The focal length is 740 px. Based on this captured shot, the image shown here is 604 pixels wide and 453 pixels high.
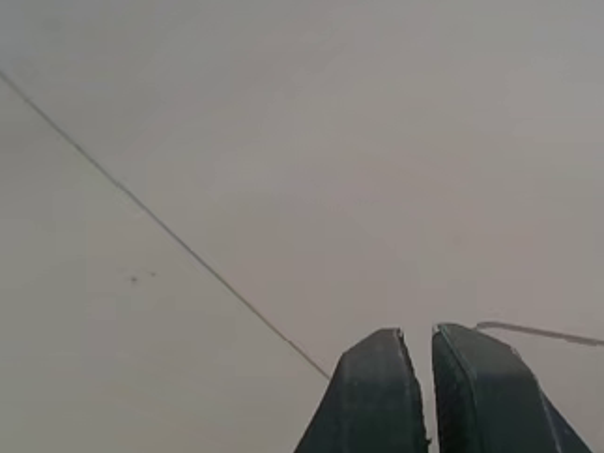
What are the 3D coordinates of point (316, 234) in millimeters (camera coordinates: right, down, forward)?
(6, 4, 281)

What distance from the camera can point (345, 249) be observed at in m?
0.28

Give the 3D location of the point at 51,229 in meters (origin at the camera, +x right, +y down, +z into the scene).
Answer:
(-0.083, 0.001, 0.253)

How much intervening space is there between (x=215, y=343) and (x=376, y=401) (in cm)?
16.4

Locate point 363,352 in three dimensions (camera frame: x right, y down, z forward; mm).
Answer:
(7, 14, 83)

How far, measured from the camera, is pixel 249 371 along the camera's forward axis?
8.90 inches

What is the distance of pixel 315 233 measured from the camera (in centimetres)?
28.2

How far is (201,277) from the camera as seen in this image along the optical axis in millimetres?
251

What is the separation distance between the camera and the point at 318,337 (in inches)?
9.55

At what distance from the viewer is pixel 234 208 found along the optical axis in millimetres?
281

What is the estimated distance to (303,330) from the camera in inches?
9.59

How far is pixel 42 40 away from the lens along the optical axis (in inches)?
13.16

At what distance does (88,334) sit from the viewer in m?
0.22
